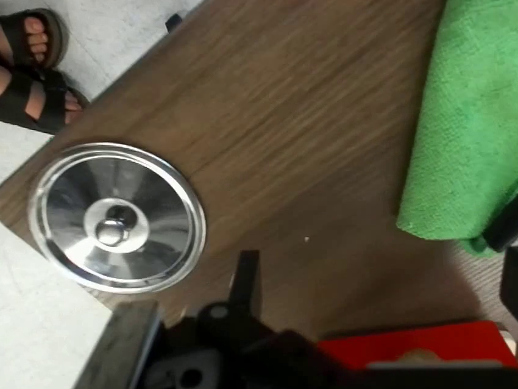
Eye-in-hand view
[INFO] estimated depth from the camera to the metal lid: 255 mm
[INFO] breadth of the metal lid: 96 mm
